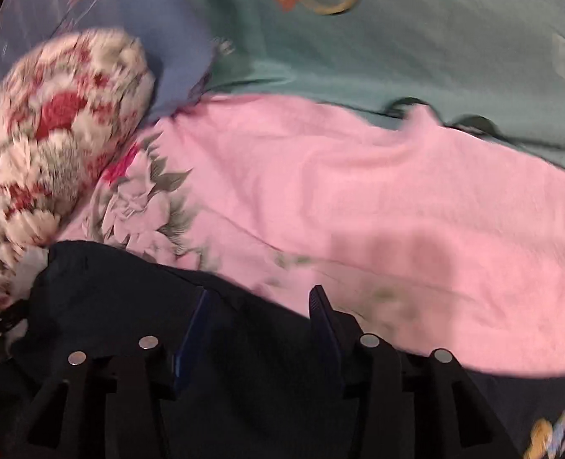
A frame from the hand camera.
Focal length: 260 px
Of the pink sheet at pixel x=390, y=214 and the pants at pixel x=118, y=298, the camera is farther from the pink sheet.
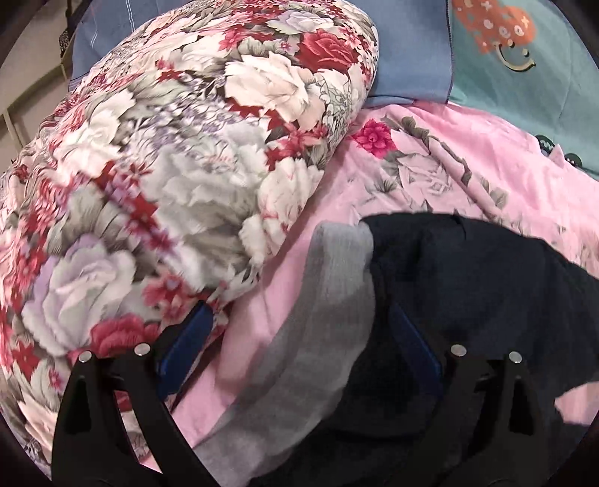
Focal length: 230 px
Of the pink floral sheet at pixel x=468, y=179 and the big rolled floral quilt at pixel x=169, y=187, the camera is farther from the pink floral sheet.
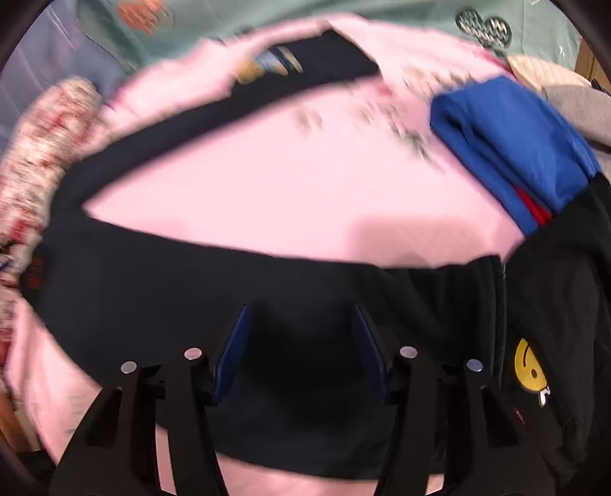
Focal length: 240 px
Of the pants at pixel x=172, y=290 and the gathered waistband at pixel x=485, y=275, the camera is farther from the pants.
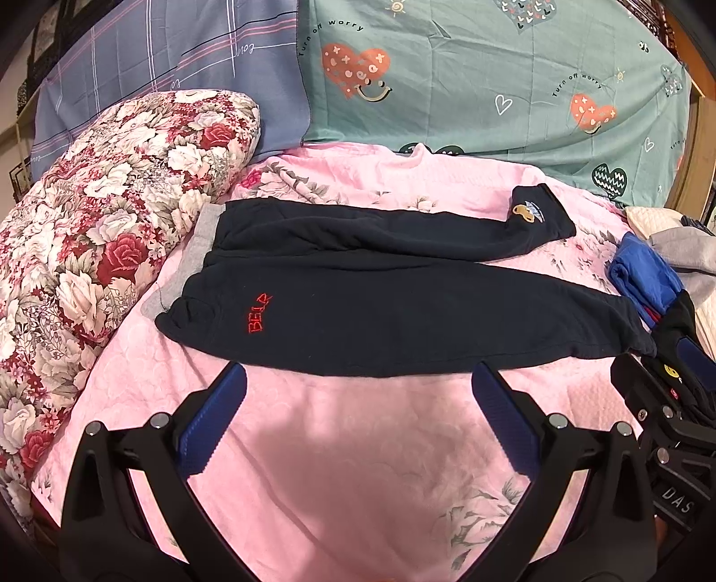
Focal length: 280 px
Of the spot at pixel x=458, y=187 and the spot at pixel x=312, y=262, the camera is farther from the spot at pixel x=458, y=187.
